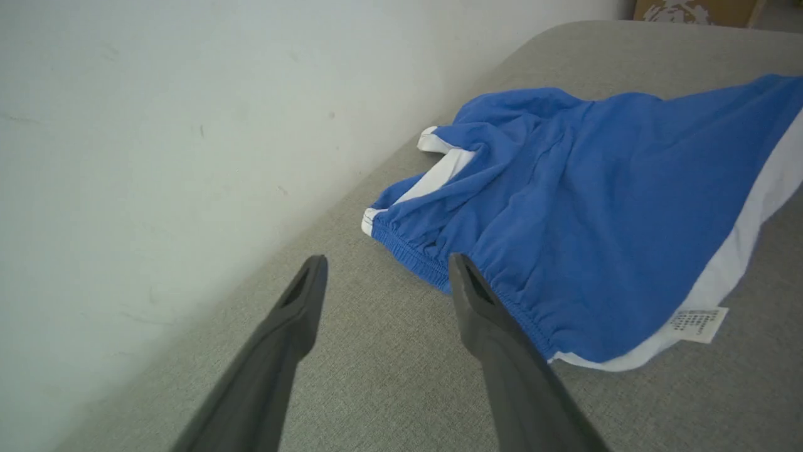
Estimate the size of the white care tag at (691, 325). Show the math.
Actual size ≈ 3.4 cm
Opposite edges: (664, 325), (719, 325)
Apparent size = 719 - 664 = 55 px
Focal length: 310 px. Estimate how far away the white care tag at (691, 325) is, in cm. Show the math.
Depth = focal length × actual size / apparent size = 310 × 3.4 / 55 = 19.2 cm
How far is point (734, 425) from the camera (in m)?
0.153
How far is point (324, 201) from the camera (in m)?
0.506
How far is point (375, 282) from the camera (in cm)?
28.5
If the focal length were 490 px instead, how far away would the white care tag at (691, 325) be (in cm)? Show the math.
Depth = focal length × actual size / apparent size = 490 × 3.4 / 55 = 30.3 cm
